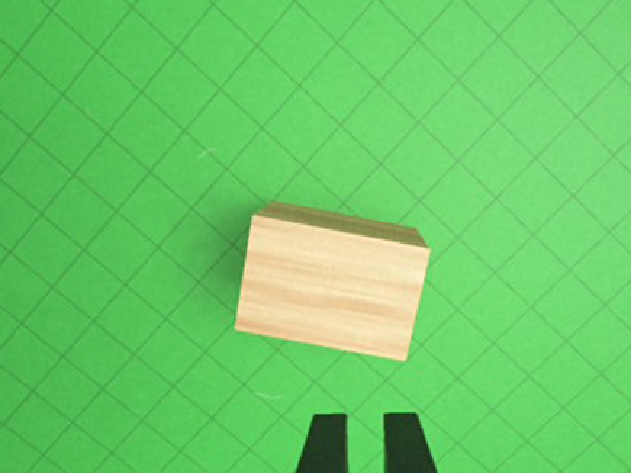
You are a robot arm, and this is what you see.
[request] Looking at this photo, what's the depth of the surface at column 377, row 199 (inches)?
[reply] The camera is 9.6 in from the surface at column 377, row 199.
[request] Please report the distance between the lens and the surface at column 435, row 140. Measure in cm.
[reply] About 23.8 cm from the camera.
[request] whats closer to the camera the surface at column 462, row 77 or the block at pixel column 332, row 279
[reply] The block at pixel column 332, row 279, by the look of it.
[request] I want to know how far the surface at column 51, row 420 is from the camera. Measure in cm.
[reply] Approximately 27.1 cm.
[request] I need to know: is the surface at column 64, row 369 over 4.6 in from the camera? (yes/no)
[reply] Yes.
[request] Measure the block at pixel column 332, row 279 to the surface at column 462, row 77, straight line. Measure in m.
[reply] About 0.100 m, straight-line.
